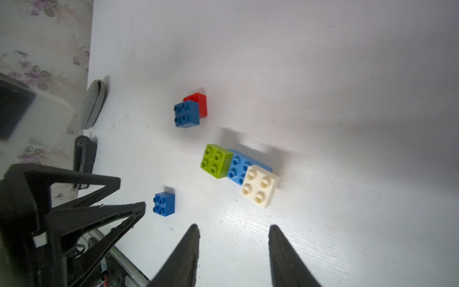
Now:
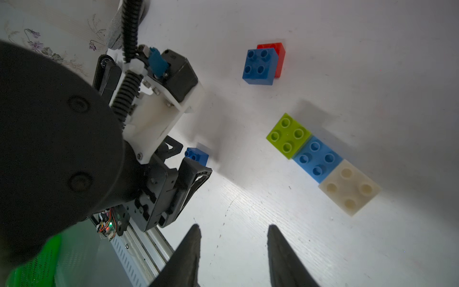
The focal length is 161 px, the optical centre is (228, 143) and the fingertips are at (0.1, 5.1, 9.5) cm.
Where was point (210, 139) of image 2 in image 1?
[173, 180]
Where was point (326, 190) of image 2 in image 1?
[244, 194]
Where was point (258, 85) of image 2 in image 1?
[194, 126]
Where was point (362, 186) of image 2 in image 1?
[260, 182]
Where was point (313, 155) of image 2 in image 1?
[236, 169]
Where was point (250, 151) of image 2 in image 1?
[202, 180]
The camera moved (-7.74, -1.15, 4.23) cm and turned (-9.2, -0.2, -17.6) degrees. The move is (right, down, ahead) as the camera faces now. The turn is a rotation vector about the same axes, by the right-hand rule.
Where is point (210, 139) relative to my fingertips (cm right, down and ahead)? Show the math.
Match in image 1: (173, 180)
Lens distortion: small
With the camera's turn undone = (173, 180) rotated by (9.2, 0.2, 17.6) degrees = (170, 136)
Shift in x = 170 - 210 = -40 px
Pixels from centre = 170 - 228 = -58 px
Depth = (focal length * move right - pixels from centre * move ahead) / shift = (161 * (-7.74) - (-58) * 4.23) / (-40) = (-1246.14 - (-245.34)) / (-40) = -1000.8 / (-40) = 25.0 cm
Right of the camera = (x - centre x) * depth / focal length = (210 - 228) * 25.0 / 161 = -2.8 cm
Down from the camera = (y - centre y) * depth / focal length = (139 - 143) * 25.0 / 161 = -0.6 cm
Offset = (right, down, depth) - fingertips = (-2.8, -0.6, 25.0) - (0.1, 5.1, 9.5) = (-2.9, -5.7, 15.5) cm
Would the fingertips close on that exact spot? no
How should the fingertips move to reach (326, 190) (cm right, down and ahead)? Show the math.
Match in image 1: (244, 194)
Lens distortion: small
With the camera's turn undone = (244, 194) rotated by (9.2, 0.2, 17.6) degrees = (232, 169)
Shift in x = 232 - 326 = -94 px
Pixels from centre = 232 - 228 = 4 px
Depth = (focal length * move right - pixels from centre * move ahead) / shift = (161 * (-7.74) - 4 * 4.23) / (-94) = (-1246.14 - 16.92) / (-94) = -1263.06 / (-94) = 13.4 cm
Right of the camera ≈ 8.1 cm
Down from the camera ≈ 3.7 cm
Offset = (right, down, depth) - fingertips = (8.1, 3.7, 13.4) - (0.1, 5.1, 9.5) = (8.0, -1.4, 3.9) cm
Would the fingertips close on that exact spot? no
